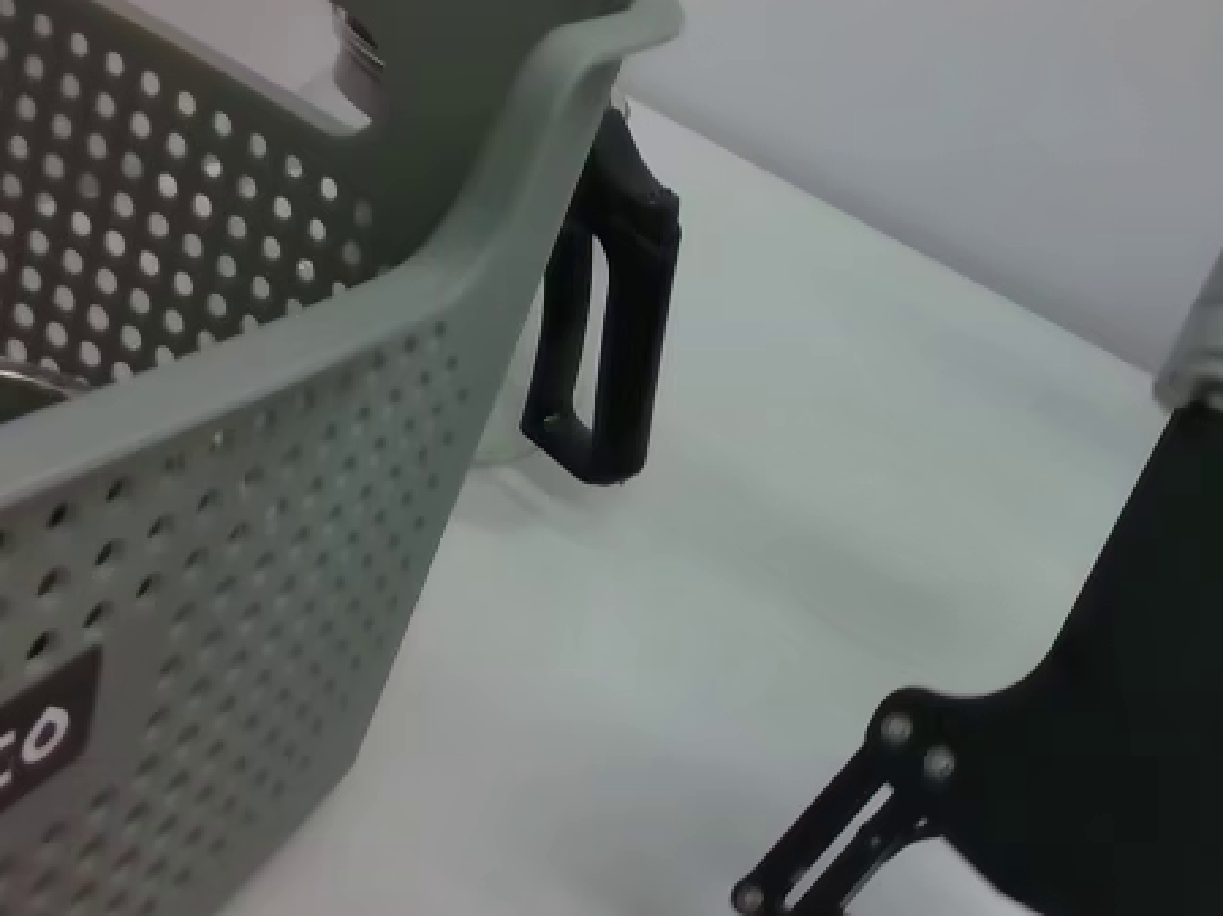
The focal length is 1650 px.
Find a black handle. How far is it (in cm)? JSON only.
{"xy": [623, 213], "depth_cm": 47.4}
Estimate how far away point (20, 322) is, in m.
0.413
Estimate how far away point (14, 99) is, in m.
0.391
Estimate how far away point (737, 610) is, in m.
0.518
